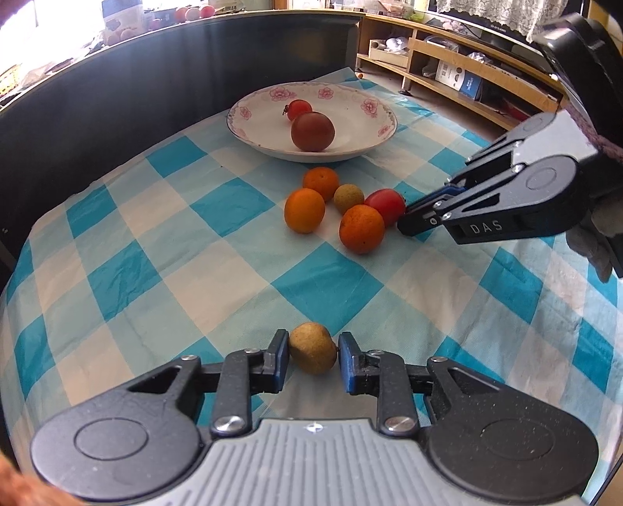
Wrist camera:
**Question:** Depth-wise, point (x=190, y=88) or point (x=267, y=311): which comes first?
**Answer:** Point (x=267, y=311)

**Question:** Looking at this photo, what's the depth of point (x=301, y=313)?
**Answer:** Approximately 7.3 inches

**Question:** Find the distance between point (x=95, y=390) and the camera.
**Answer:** Approximately 5.4 inches

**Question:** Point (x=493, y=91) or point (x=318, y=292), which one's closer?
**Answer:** Point (x=318, y=292)

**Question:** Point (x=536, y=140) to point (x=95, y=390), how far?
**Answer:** Approximately 12.8 inches

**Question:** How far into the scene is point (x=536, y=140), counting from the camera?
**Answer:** Approximately 5.1 inches

